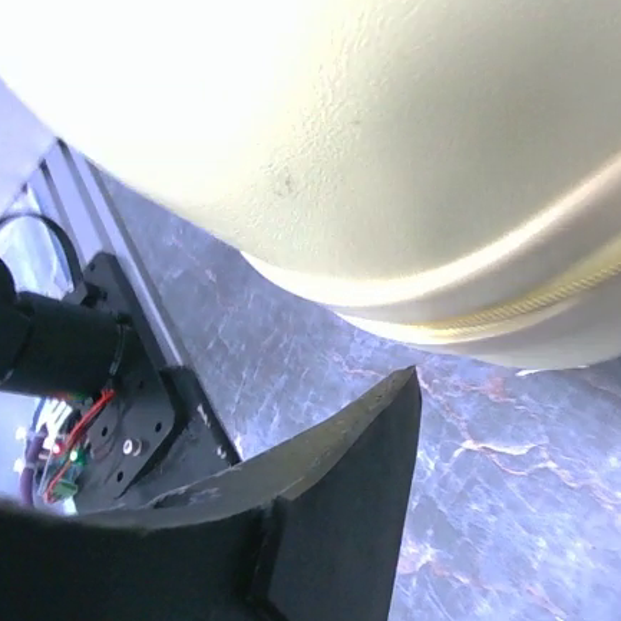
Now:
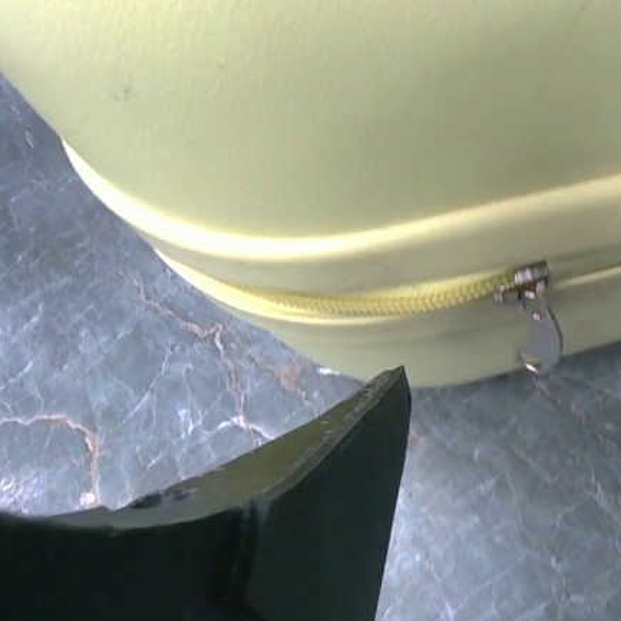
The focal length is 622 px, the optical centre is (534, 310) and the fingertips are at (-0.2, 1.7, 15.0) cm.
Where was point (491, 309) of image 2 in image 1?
out of view
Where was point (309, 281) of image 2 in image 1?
[491, 291]
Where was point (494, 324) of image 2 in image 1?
out of view
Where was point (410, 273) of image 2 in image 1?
[584, 245]
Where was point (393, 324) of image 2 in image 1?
[585, 301]
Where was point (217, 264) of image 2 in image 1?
[407, 313]
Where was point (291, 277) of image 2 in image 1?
[473, 294]
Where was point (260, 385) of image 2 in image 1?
[473, 407]
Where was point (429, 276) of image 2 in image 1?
[603, 240]
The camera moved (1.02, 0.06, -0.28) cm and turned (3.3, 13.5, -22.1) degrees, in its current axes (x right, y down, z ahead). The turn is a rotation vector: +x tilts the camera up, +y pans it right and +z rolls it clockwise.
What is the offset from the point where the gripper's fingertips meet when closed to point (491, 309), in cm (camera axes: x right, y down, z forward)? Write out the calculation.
Match in image 1: out of view, so can't triangulate
Depth ≈ 14.9 cm
Right of the camera = (x − centre x) × depth / focal length = (491 − 534) × 14.9 / 622 = -1.0 cm
Down from the camera = (y − centre y) × depth / focal length = (309 − 310) × 14.9 / 622 = 0.0 cm
Offset = (right, down, depth) − fingertips = (-1.0, 0.0, 14.9) − (-0.2, 1.7, 15.0) = (-0.8, -1.7, -0.1) cm
Between the fingers? maybe
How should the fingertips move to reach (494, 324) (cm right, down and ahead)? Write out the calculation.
Match in image 1: out of view, so can't triangulate
Depth ≈ 16.1 cm
Right of the camera = (x − centre x) × depth / focal length = (494 − 534) × 16.1 / 622 = -1.0 cm
Down from the camera = (y − centre y) × depth / focal length = (324 − 310) × 16.1 / 622 = 0.4 cm
Offset = (right, down, depth) − fingertips = (-1.0, 0.4, 16.1) − (-0.2, 1.7, 15.0) = (-0.8, -1.3, 1.1) cm
Between the fingers? no
